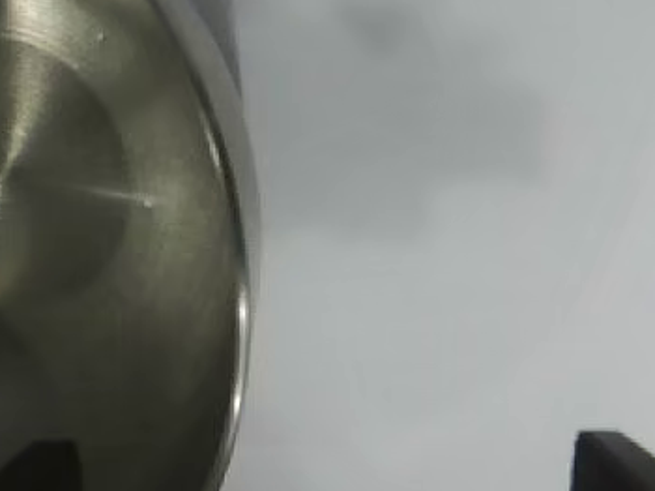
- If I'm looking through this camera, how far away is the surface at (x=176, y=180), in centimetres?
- 27.8 cm
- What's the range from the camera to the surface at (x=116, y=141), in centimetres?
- 28.3 cm
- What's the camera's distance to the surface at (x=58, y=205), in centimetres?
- 29.1 cm
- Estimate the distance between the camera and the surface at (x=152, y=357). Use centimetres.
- 28.4 cm
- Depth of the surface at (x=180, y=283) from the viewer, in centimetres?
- 28.2 cm
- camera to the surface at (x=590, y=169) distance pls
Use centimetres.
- 25.4 cm
